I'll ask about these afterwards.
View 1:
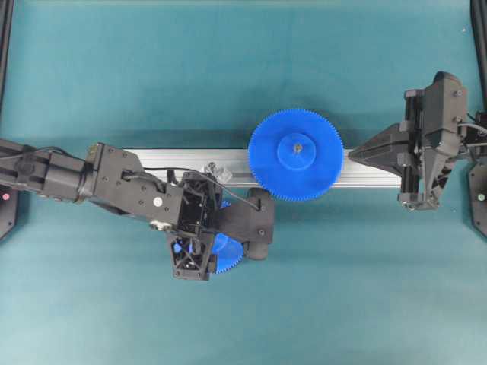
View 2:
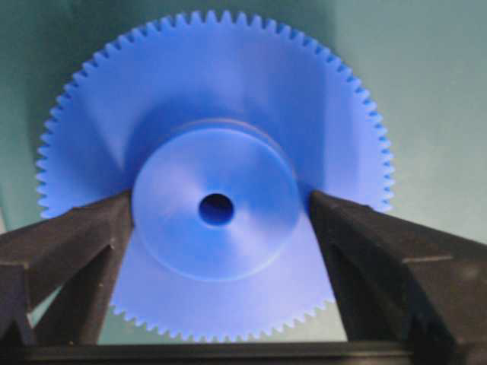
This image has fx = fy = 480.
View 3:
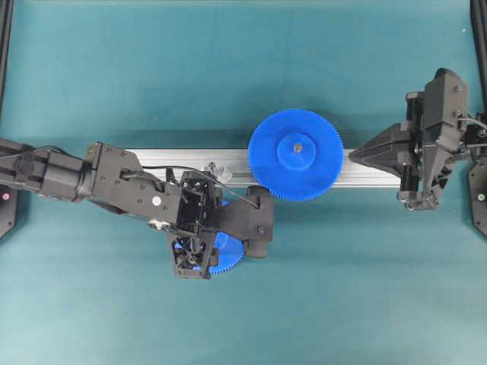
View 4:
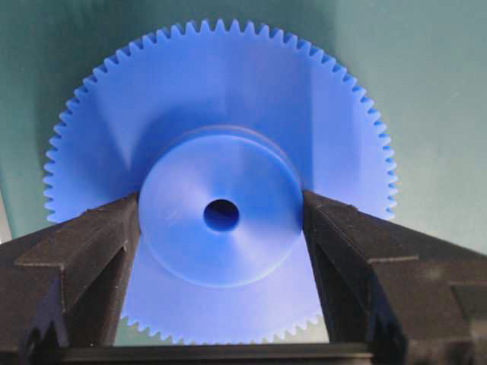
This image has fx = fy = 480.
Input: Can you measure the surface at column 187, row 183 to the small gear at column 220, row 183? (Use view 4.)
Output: 0.010 m.
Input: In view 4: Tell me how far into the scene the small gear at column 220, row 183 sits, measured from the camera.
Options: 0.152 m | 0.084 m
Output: 0.152 m
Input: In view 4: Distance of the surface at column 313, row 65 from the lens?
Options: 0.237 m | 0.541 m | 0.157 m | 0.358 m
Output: 0.157 m
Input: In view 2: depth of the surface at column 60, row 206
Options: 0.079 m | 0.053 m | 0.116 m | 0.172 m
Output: 0.172 m
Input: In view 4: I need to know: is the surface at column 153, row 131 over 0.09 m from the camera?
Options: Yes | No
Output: Yes
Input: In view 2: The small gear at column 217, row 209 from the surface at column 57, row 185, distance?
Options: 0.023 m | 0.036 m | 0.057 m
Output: 0.057 m
